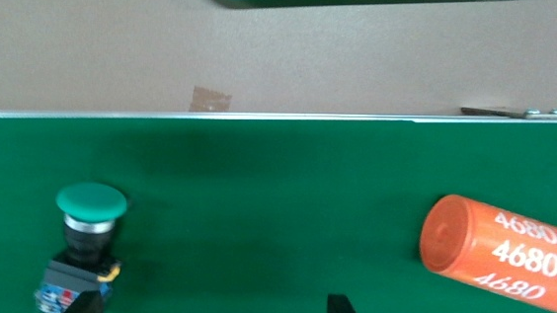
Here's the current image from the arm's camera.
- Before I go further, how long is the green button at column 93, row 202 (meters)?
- about 0.040 m
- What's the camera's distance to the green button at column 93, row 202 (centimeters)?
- about 22.7 cm
